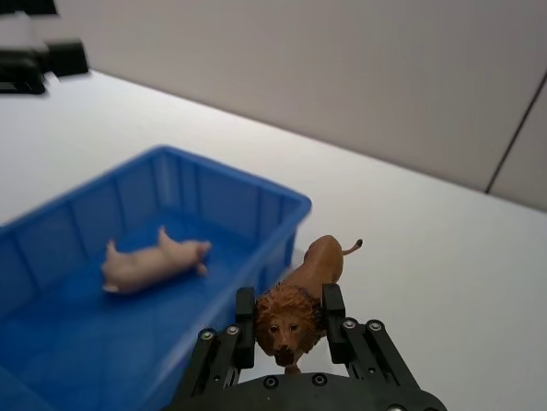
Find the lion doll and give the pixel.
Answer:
(303, 283)

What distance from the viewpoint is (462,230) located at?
422 mm

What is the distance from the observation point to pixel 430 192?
0.48 metres

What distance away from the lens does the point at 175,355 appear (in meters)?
0.20

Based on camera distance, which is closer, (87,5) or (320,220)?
(320,220)

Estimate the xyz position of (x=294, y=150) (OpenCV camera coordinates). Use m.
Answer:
(0.031, -0.081, 0.539)

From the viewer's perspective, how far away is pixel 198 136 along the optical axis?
0.55 metres

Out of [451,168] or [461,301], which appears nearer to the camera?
[461,301]

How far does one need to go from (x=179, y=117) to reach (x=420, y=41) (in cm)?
37.6

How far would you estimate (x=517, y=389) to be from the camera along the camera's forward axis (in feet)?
0.89

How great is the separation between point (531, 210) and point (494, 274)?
6.09 inches

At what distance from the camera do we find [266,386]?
11.0 cm

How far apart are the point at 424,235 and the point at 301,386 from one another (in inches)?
13.62

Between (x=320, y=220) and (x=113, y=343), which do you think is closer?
(x=113, y=343)

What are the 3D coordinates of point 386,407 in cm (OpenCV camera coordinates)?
(3.1, 5.6, 9.9)

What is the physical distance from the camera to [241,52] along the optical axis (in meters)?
0.57

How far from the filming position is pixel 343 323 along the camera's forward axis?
14.9 cm
